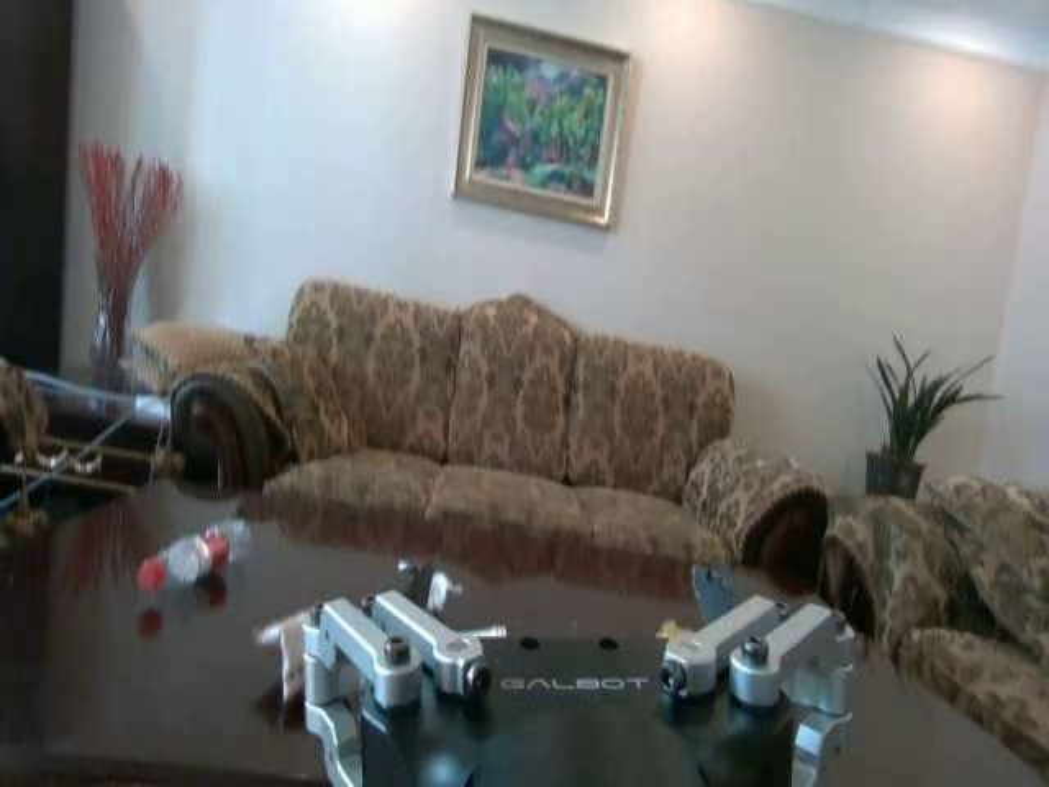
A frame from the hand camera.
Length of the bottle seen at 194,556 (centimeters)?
20.1 cm.
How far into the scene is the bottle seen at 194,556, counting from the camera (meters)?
0.898 m.
